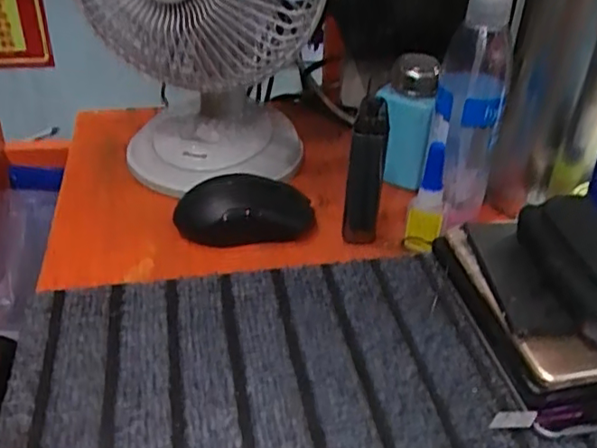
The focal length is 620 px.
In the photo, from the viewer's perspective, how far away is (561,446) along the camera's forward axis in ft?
1.062

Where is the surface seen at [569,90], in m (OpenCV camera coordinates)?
(0.209, -0.103, 0.476)

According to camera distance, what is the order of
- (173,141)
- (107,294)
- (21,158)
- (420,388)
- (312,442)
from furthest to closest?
(21,158) > (173,141) > (107,294) > (420,388) > (312,442)

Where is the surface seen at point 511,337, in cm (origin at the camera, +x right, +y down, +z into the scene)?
(12.1, 6.4, 35.2)

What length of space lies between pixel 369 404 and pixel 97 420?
0.482ft

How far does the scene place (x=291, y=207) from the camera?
0.489 metres

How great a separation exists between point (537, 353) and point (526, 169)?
215 millimetres

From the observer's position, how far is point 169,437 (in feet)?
1.069

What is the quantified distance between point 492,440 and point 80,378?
230 mm

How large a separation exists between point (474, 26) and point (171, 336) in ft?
0.973

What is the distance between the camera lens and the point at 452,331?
0.398 meters

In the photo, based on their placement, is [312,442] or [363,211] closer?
[312,442]

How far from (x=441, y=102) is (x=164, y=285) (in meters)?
0.243

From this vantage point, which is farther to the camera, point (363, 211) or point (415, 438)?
point (363, 211)

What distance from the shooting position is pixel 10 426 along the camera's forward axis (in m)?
0.331

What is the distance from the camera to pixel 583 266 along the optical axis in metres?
0.348

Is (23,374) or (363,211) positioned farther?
(363,211)

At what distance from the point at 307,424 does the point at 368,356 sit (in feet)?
0.202

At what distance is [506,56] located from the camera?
1.457 feet

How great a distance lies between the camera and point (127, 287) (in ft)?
1.392

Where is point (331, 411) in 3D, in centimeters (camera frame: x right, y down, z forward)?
(1.8, 10.2, 33.9)

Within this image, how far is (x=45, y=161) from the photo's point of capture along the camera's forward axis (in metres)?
0.662

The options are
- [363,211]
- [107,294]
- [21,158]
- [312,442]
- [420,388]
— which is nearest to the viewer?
[312,442]
